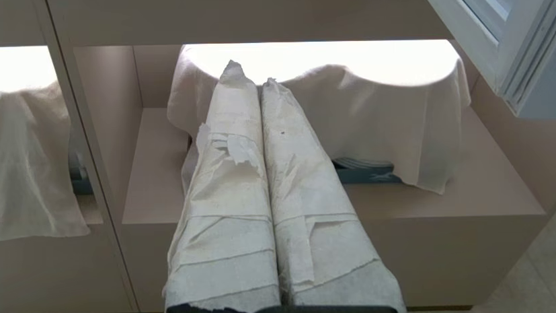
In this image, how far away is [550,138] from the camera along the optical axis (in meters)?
0.898

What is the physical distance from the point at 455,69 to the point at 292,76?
295mm

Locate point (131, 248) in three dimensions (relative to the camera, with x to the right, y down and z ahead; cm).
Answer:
(-29.8, 18.7, 86.9)

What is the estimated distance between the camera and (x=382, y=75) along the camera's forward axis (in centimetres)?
76.2

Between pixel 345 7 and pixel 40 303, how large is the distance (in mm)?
957

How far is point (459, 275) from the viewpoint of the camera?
108.2 centimetres

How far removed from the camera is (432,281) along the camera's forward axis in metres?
1.091

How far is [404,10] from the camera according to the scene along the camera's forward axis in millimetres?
549

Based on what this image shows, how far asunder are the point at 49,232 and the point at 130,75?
36.0cm

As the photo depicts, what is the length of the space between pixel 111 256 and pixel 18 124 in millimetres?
330

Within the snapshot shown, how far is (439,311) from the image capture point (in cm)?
120.6

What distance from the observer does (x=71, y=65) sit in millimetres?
556

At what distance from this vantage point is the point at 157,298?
3.355 ft

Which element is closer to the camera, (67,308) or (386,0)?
(386,0)

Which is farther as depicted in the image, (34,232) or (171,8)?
(34,232)

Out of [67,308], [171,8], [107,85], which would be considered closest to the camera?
[171,8]

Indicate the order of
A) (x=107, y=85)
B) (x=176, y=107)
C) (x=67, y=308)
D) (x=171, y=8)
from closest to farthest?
1. (x=171, y=8)
2. (x=107, y=85)
3. (x=176, y=107)
4. (x=67, y=308)

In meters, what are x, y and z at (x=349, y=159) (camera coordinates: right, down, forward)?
(0.136, 0.005, 0.886)

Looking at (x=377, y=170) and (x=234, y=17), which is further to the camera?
(x=377, y=170)

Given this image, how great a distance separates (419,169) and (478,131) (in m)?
0.291

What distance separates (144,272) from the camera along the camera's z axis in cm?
93.7

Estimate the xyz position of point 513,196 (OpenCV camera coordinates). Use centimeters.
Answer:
(46.9, 7.8, 94.9)

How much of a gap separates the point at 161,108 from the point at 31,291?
1.698ft
